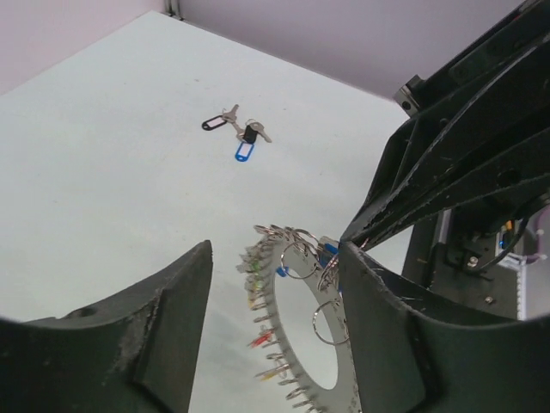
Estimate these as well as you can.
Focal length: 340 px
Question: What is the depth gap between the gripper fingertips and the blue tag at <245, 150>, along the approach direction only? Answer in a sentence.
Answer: The forward distance from the fingertips along the approach axis to the blue tag at <245, 150> is 35.2 cm.

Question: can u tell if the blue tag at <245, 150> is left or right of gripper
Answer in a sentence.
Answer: With respect to the fingers, the blue tag at <245, 150> is located on the left.

